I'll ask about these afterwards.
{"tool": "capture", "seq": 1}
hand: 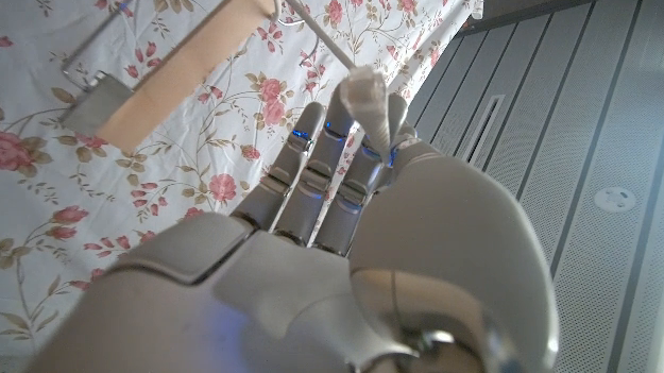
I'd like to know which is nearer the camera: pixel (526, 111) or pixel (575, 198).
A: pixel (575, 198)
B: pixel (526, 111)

A

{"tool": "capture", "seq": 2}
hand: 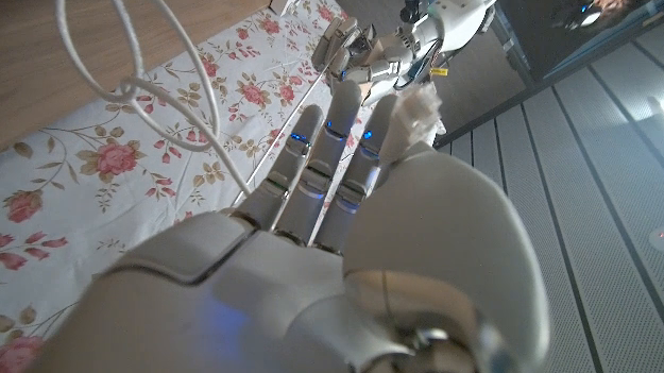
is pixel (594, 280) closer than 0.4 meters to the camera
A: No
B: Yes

A

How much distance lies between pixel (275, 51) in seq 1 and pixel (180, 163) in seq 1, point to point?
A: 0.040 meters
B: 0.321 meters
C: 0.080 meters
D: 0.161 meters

B

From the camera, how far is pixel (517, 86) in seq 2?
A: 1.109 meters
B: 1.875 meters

B

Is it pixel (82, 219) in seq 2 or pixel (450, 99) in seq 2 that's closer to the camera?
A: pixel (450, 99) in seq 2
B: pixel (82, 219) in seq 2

B

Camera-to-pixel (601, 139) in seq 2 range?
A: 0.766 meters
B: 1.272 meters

B

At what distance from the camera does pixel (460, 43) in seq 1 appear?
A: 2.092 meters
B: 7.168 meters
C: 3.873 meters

A

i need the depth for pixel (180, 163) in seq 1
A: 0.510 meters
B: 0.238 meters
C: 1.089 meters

A

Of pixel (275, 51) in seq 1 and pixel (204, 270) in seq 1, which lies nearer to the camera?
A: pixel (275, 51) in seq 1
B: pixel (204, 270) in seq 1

B

